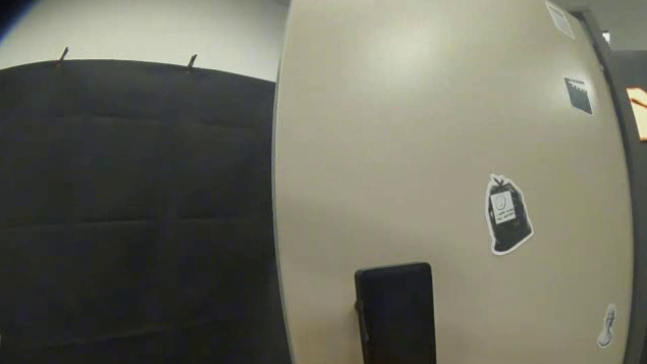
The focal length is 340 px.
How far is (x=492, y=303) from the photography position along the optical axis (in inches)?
4.96

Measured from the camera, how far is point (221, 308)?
0.461 metres

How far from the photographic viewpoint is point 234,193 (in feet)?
1.669

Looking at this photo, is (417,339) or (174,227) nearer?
(417,339)

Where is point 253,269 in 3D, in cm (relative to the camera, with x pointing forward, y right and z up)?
(49.7, -11.7, -15.1)

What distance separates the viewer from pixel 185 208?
472 mm

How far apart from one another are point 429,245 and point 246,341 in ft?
1.508

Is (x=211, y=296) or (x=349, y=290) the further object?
(x=211, y=296)

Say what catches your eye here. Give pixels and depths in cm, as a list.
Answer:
- black door handle [397,360]: 9.0 cm

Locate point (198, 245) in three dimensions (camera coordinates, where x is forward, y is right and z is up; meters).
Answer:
(0.468, -0.196, -0.096)

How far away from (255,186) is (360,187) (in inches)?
16.82

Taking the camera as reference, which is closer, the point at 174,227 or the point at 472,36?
the point at 472,36

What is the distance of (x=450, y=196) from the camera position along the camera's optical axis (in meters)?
0.131

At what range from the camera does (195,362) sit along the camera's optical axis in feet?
1.384

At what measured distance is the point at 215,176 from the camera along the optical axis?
497 mm

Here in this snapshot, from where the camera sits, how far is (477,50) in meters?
0.162

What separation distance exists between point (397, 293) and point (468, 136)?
0.092m

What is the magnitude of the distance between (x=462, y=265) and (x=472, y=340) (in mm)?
41
